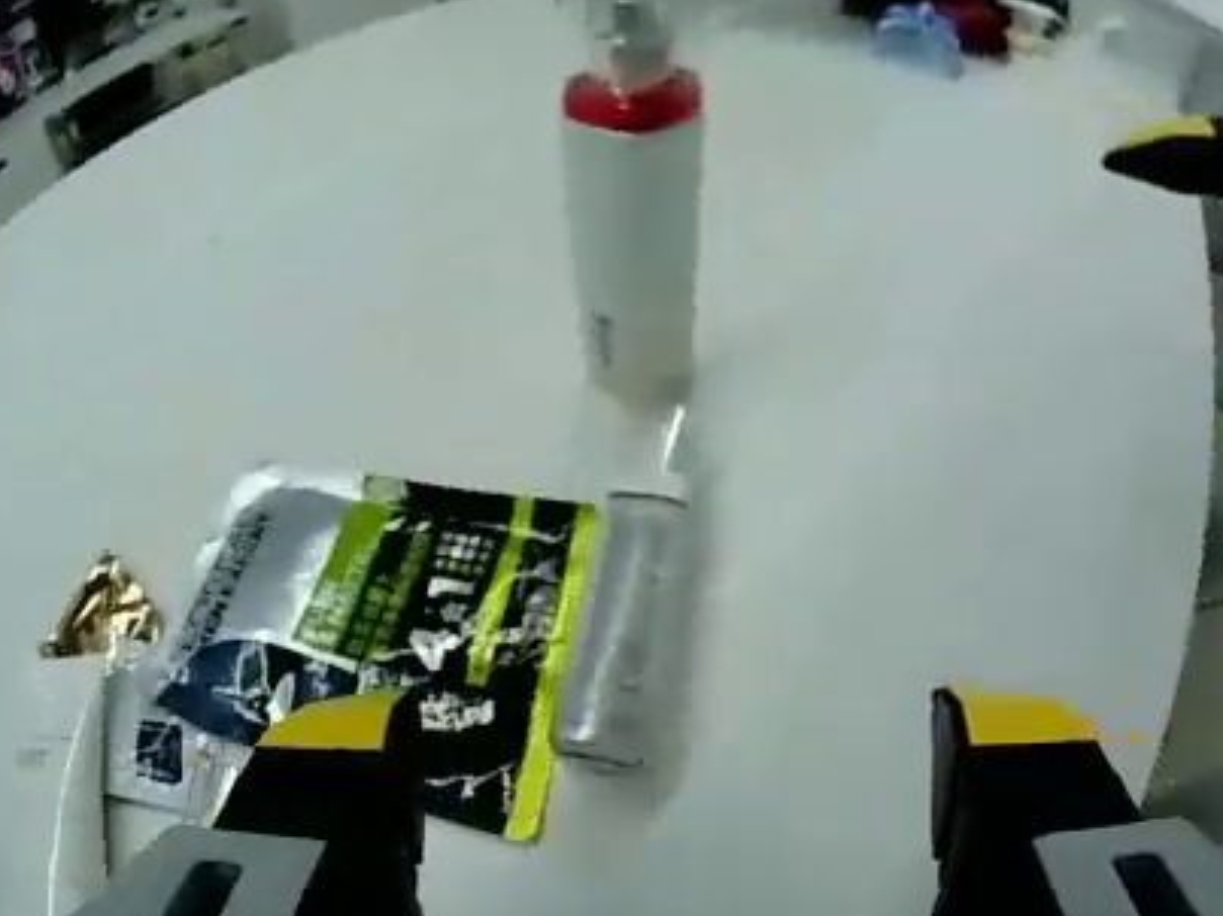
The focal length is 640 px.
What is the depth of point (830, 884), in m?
0.14
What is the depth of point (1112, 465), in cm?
24.1
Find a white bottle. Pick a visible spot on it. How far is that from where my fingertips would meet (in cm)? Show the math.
Where the fingertips would meet: pixel (646, 670), depth ≈ 12.4 cm
White bottle: pixel (632, 107), depth ≈ 17.4 cm
Ahead = object depth − fingertip depth = 17.4 − 12.4 = 5.0 cm
Right of the fingertips ≈ -0.5 cm
Down from the fingertips ≈ -14.4 cm
Straight-line distance = √(ahead² + right² + down²) = √(5.0² + (-0.5)² + (-14.4)²) = 15.3 cm
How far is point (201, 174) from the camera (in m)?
0.46
